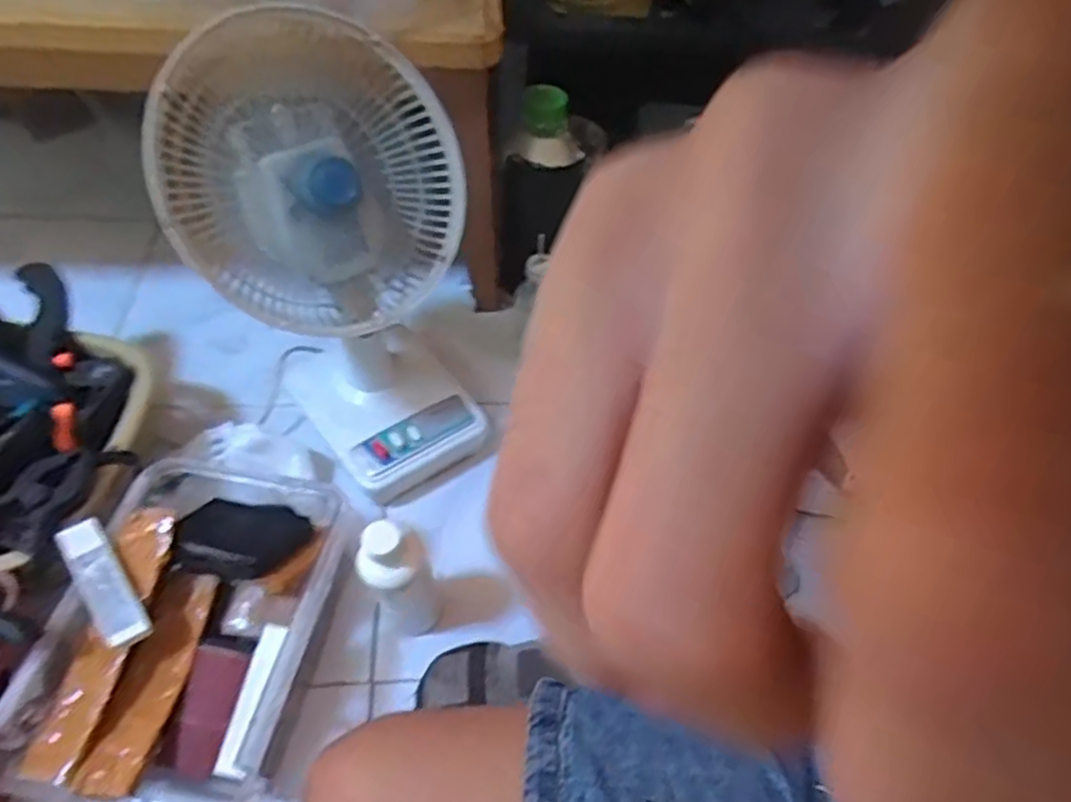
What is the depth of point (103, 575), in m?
0.493
